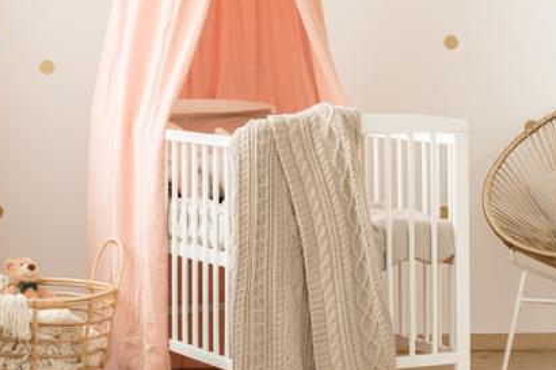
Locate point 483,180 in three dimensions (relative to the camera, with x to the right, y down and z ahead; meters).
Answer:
(0.70, -0.01, 3.83)

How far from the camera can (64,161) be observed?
378cm

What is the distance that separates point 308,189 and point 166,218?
61 centimetres

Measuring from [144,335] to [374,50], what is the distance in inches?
49.6

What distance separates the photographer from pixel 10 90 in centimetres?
376

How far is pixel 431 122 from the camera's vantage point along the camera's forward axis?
295cm

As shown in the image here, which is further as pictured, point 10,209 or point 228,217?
point 10,209

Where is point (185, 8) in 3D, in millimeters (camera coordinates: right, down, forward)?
(-266, -504, 3190)

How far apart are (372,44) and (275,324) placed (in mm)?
1339

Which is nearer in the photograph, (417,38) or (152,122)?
(152,122)

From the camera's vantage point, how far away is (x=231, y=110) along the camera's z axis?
11.7ft

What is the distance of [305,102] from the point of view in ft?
12.0

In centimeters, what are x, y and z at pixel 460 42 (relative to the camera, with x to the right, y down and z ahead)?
(62, -49, 379)

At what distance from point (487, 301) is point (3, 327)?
1663 mm

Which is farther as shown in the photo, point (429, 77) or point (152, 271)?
point (429, 77)

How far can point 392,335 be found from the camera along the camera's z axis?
281 centimetres

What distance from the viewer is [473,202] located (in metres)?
3.84

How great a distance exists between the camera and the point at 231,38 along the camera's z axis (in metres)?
3.67

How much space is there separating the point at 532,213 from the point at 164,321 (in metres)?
1.27

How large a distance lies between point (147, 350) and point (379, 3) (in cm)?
141

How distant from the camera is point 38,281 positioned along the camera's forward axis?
10.5 feet
